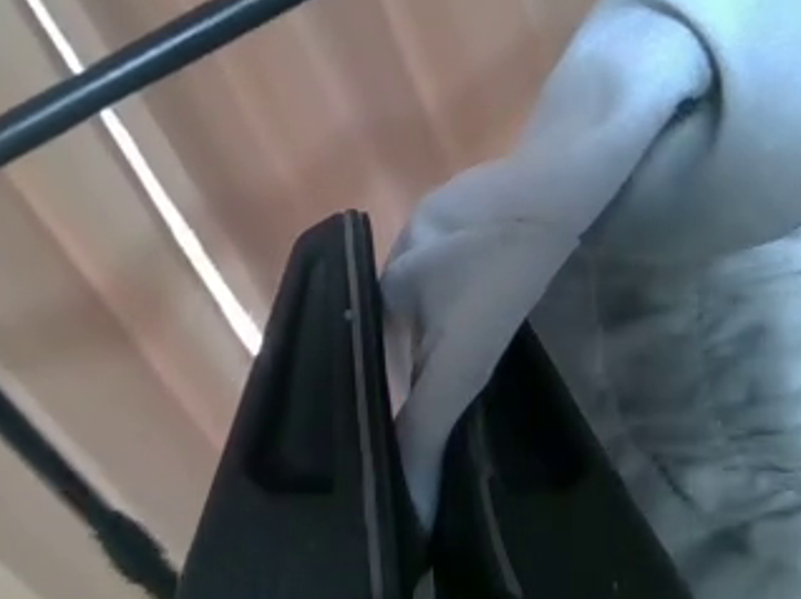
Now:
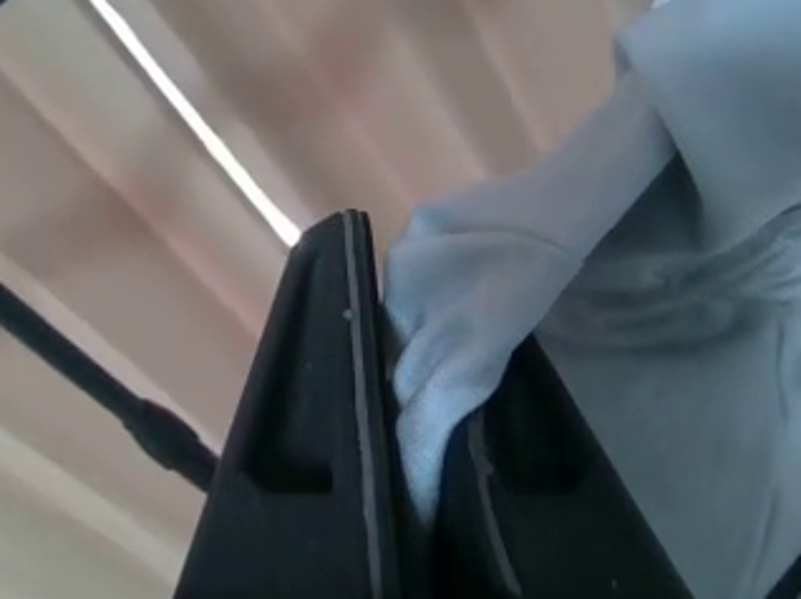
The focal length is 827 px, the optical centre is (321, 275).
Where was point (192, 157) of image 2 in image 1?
[178, 271]
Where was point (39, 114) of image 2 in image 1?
[36, 218]
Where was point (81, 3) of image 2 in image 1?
[100, 129]
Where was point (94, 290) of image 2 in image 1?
[65, 390]
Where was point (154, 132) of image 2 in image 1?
[146, 245]
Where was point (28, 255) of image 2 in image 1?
[7, 351]
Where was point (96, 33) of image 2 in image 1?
[105, 152]
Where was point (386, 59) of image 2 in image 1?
[371, 199]
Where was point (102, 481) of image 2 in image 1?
[44, 583]
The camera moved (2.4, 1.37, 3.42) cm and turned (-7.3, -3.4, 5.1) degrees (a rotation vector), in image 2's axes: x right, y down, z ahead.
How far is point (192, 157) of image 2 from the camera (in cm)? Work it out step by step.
Same point in image 1: (178, 271)
Lens distortion: small
With the camera's turn undone = (178, 271) rotated by (7.3, 3.4, -5.1) degrees = (223, 176)
Parallax in x = 223 - 192 = 31 px
Pixels from centre = 223 - 321 = -98 px
Depth = (focal length * move right - pixels from centre * move ahead) / parallax = (827 * 2.4 - (-98) * 3.42) / 31 = (1984.8 - (-335.16)) / 31 = 2319.96 / 31 = 74.8 cm
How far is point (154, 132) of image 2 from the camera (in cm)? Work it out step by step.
Same point in image 1: (146, 245)
Lens distortion: small
With the camera's turn undone = (146, 245) rotated by (7.3, 3.4, -5.1) degrees = (188, 153)
Parallax in x = 188 - 154 = 34 px
Pixels from centre = 188 - 321 = -133 px
Depth = (focal length * move right - pixels from centre * move ahead) / parallax = (827 * 2.4 - (-133) * 3.42) / 34 = (1984.8 - (-454.86)) / 34 = 2439.66 / 34 = 71.8 cm
